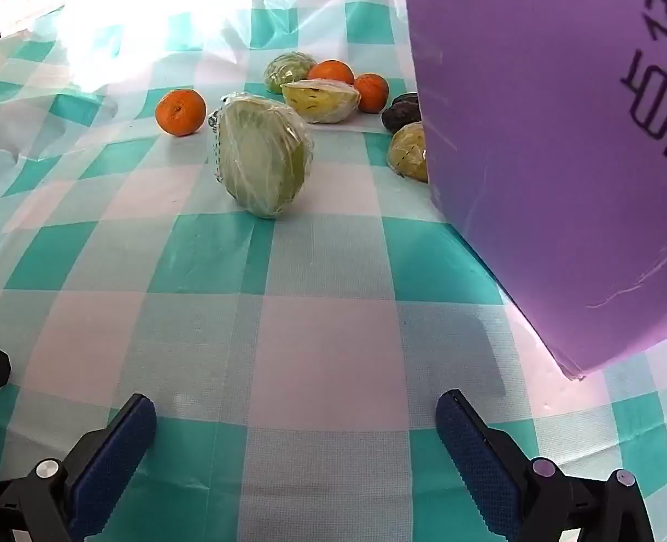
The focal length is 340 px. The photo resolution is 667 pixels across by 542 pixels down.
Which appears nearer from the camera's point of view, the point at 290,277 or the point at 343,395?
the point at 343,395

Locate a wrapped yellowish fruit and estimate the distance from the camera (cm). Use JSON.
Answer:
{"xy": [410, 151], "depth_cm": 20.6}

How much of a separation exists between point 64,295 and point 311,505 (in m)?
0.153

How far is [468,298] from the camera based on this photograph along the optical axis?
5.92 inches

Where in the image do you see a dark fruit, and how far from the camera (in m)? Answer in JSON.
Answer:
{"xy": [401, 115], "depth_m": 0.242}

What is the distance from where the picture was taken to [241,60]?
0.323 meters

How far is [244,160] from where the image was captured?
5.78 inches

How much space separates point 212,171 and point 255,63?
209 mm

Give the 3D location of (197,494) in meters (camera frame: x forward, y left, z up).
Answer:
(0.085, 0.043, -0.072)

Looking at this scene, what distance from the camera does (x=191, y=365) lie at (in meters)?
0.117

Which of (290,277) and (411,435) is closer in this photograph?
(411,435)

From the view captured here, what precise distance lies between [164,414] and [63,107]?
0.353 m

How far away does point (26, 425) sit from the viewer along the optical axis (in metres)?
0.086

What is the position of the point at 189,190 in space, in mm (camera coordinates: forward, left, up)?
(192, 87, 52)

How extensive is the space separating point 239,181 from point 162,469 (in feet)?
0.425

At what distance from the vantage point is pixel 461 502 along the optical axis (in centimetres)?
9.0

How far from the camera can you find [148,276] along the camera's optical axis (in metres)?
0.144

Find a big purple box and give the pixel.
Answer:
(568, 132)

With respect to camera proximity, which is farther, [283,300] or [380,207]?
[380,207]

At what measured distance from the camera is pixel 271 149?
14.1 centimetres
